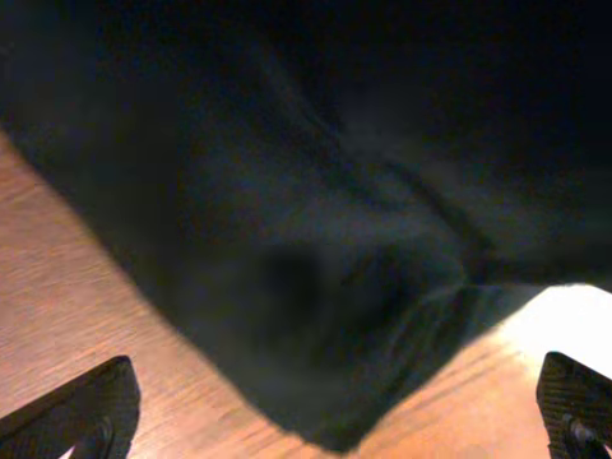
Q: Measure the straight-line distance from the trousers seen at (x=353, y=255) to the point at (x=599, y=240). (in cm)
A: 13cm
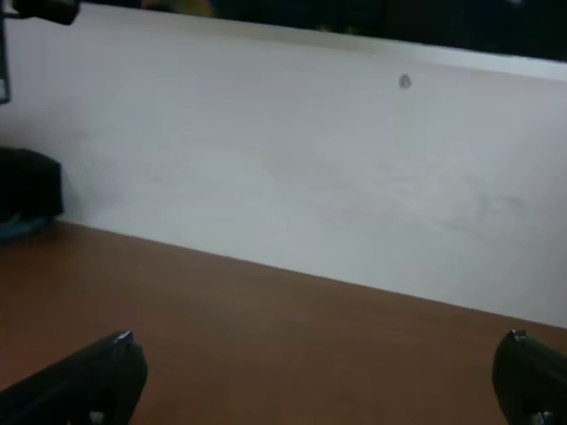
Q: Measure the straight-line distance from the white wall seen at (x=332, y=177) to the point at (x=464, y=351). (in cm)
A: 32cm
